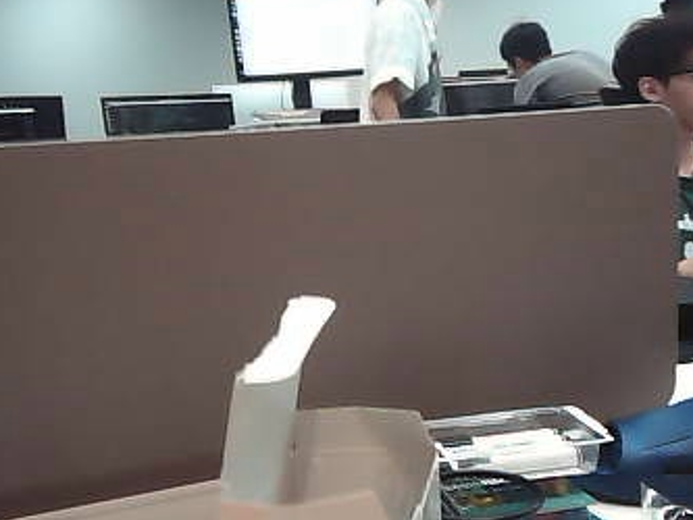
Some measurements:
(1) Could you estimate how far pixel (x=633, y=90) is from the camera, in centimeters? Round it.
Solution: 225
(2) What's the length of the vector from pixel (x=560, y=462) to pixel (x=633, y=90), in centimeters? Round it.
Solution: 168
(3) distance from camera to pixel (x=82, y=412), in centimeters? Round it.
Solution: 77
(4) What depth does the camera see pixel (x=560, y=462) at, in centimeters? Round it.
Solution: 75
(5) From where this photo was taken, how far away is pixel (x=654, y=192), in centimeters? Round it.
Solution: 95
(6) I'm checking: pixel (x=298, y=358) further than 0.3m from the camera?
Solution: Yes.
